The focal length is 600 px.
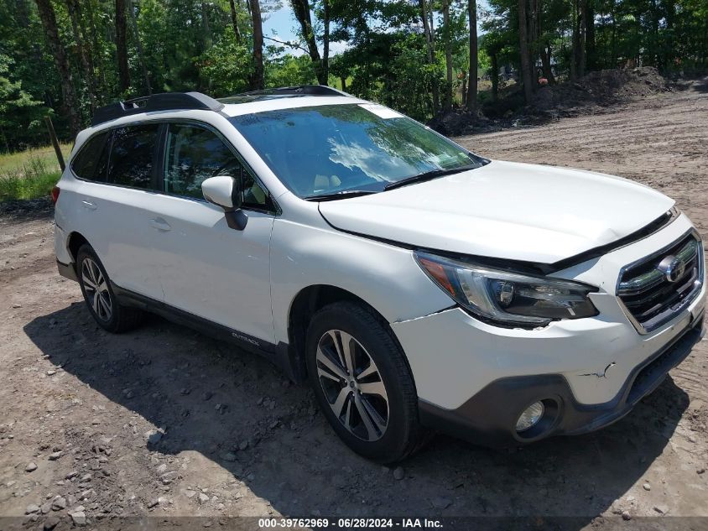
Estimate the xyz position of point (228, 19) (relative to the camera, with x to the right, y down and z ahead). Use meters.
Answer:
(-10.46, -20.51, 50.41)

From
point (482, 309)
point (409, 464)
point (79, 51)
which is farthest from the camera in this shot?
point (79, 51)

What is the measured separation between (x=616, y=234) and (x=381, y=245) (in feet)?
3.51

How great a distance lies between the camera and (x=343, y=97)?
15.4 ft

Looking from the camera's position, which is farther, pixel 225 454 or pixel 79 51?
pixel 79 51

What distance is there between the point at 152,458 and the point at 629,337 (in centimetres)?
266

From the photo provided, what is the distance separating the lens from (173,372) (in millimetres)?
4575

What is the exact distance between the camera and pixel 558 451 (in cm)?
311

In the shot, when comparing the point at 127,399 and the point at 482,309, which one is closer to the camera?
the point at 482,309

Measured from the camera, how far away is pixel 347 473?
10.4 ft

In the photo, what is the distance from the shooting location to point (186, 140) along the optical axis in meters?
4.17

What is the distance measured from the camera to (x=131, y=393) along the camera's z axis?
4345 mm

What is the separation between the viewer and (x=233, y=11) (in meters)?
27.7

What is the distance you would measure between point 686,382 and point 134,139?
4.22 metres

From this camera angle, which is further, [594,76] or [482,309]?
[594,76]

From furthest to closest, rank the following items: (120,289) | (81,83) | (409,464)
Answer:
1. (81,83)
2. (120,289)
3. (409,464)

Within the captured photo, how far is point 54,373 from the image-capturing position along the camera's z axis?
4.81 metres

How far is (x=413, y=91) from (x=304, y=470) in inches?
950

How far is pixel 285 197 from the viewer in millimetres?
3352

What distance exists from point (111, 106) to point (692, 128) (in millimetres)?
13363

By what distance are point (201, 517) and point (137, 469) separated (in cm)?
65

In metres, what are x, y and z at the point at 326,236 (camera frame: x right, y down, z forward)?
(-0.14, -0.15, 3.09)

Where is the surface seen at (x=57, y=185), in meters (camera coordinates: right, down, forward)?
(-2.79, -0.75, 5.69)
